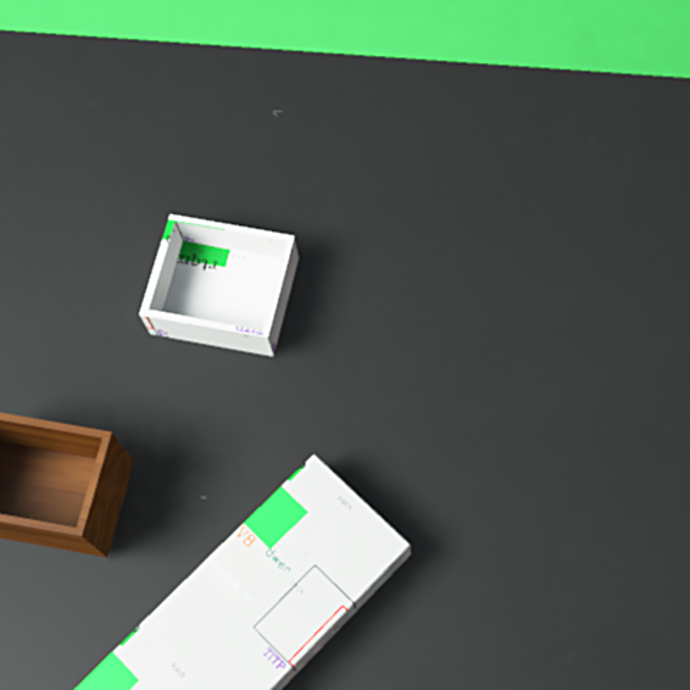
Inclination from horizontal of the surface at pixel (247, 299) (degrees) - 0°
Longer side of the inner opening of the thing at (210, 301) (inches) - 3in
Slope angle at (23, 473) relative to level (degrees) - 0°
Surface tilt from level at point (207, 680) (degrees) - 0°
